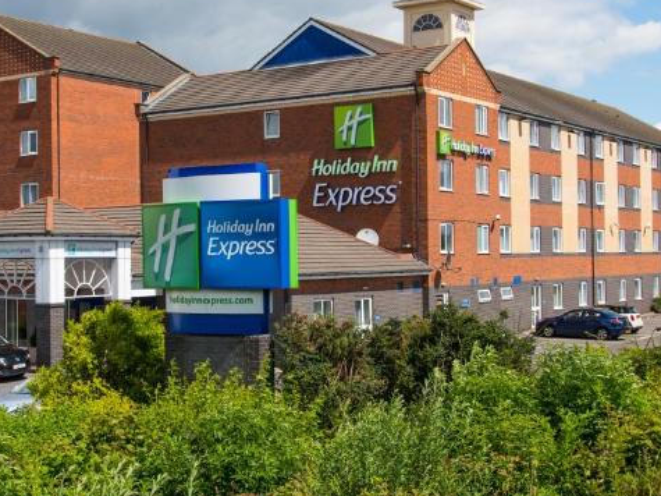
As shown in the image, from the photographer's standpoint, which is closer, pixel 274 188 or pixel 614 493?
pixel 614 493

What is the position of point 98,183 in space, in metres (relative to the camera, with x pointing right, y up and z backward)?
(-11.61, 3.24, -52.35)

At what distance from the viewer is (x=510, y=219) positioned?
50784 mm

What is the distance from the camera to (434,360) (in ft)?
58.4

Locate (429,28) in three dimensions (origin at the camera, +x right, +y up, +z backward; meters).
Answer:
(5.12, 11.47, -56.08)

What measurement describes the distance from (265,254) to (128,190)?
121 ft

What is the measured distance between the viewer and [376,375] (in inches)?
687

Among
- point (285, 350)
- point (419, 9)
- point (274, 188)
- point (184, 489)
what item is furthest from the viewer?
point (419, 9)

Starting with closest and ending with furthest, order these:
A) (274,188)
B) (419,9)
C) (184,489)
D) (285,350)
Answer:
(184,489), (285,350), (274,188), (419,9)

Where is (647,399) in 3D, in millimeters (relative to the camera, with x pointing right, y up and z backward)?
(3581, -1710, -12443)

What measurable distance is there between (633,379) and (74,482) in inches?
265

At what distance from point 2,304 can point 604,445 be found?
33.9 metres

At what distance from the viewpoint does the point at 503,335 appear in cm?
1848

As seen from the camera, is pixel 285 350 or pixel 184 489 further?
pixel 285 350

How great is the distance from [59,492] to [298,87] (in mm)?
38413

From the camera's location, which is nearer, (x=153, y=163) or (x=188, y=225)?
(x=188, y=225)

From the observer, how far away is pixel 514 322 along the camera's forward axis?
156 feet

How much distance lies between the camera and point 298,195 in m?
45.7

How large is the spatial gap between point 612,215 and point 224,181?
47.3 m

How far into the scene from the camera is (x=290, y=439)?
1033cm

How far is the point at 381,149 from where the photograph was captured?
43.7 meters

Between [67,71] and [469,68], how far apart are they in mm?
19137

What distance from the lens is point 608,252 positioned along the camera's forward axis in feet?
203
